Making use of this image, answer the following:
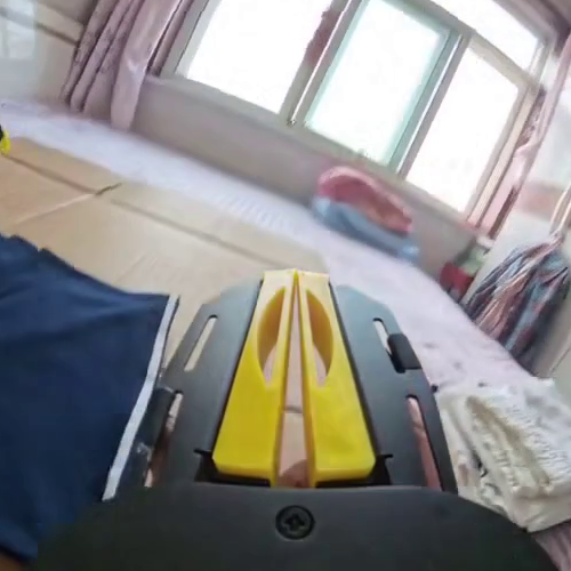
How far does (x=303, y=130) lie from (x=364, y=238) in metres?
1.33

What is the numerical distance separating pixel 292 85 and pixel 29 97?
8.115 ft

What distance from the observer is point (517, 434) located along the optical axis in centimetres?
47.7

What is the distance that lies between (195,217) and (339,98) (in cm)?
255.5

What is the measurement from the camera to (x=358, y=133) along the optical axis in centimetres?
308.9

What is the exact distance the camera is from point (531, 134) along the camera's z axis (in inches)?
107.84

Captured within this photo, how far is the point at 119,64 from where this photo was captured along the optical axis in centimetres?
222.3

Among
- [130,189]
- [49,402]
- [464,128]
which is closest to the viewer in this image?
[49,402]

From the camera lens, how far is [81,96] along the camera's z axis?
2.27 m

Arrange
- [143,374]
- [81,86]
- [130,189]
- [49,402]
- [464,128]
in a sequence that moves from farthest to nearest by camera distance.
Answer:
[464,128]
[81,86]
[130,189]
[143,374]
[49,402]

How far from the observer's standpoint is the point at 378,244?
2427mm

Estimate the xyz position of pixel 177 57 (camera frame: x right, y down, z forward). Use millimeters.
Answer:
(-1086, -2245, 2607)

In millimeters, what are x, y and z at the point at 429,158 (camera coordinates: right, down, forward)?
(1608, -1407, 3190)

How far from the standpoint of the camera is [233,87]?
282.0 cm

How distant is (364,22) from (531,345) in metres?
3.38

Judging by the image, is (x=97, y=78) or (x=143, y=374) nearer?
(x=143, y=374)

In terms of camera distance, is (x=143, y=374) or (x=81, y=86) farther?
(x=81, y=86)

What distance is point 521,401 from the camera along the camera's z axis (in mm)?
611

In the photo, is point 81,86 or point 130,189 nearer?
point 130,189

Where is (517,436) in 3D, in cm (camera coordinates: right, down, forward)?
(43.8, 29.1, 47.7)

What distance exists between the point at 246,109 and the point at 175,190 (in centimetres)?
174.2

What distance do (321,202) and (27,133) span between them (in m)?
2.06

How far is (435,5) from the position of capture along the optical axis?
7.827ft
